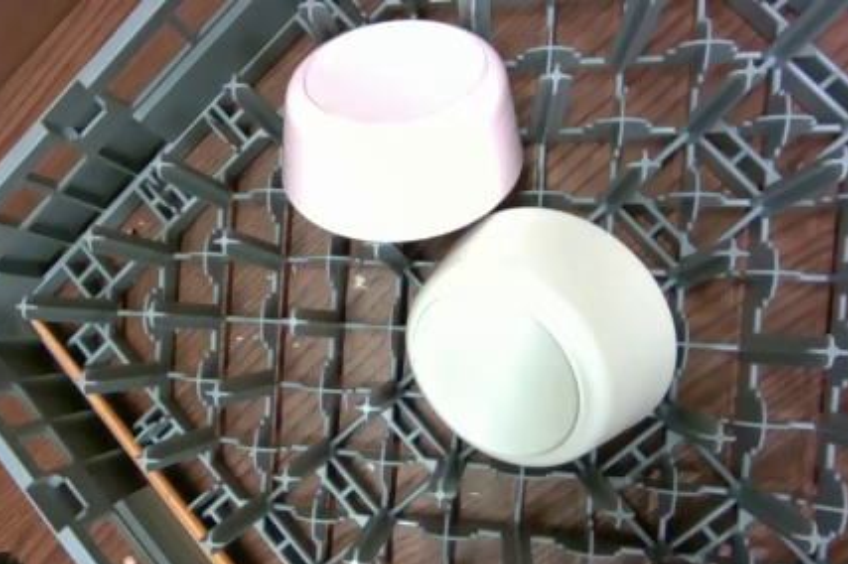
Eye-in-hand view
1. how wide is the white bowl at <541, 326>, more than 200mm?
No
2. What is the Euclidean distance between the pink bowl at <404, 140> and the white bowl at <541, 326> (mm)? Use a full sentence.
A straight line from the pink bowl at <404, 140> to the white bowl at <541, 326> would be 94mm long.
